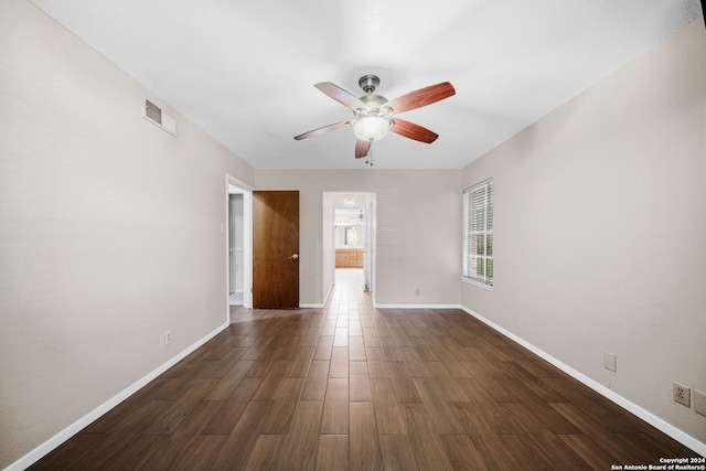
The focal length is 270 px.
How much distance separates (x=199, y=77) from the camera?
6.58ft

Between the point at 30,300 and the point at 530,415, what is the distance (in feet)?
9.89

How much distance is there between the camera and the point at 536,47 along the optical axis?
168cm

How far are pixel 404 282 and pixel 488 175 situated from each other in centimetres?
213

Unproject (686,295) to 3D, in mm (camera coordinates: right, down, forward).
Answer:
(1924, 343, 1534)

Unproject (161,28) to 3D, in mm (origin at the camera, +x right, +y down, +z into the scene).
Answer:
(-1109, -1202, 1542)

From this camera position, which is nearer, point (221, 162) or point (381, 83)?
point (381, 83)

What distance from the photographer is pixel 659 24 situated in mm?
1525

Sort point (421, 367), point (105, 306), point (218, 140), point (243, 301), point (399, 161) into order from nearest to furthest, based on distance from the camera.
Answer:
point (105, 306) < point (421, 367) < point (218, 140) < point (399, 161) < point (243, 301)

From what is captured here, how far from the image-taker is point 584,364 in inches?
85.0

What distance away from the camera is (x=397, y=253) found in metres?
4.62

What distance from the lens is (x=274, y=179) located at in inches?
182

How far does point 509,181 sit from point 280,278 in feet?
12.0

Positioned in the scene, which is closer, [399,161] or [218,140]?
[218,140]

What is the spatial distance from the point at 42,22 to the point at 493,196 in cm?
423

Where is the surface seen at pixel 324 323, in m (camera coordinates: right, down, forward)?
(-0.40, 1.25, 3.76)

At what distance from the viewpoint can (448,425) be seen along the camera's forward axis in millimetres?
1685

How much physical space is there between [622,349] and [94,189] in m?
3.75

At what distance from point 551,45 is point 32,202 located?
3.12 m

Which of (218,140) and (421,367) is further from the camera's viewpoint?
(218,140)

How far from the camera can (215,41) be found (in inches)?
64.3

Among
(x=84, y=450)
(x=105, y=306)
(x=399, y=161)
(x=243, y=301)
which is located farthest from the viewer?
(x=243, y=301)

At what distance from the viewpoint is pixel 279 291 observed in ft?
14.8
